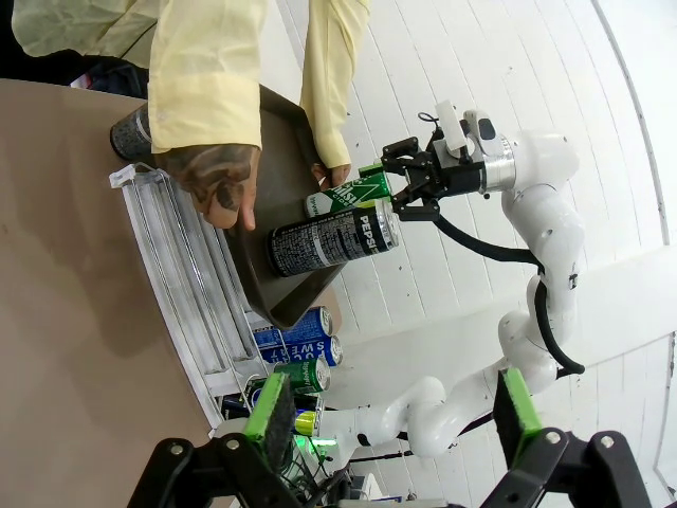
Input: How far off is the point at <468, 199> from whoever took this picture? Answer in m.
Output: 1.866m
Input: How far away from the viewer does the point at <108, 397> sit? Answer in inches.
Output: 13.4in
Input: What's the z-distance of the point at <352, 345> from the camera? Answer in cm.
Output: 216.2cm
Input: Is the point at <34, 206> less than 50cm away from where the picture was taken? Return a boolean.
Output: true
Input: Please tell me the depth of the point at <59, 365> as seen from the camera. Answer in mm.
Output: 294mm
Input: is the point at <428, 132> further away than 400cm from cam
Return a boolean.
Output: false
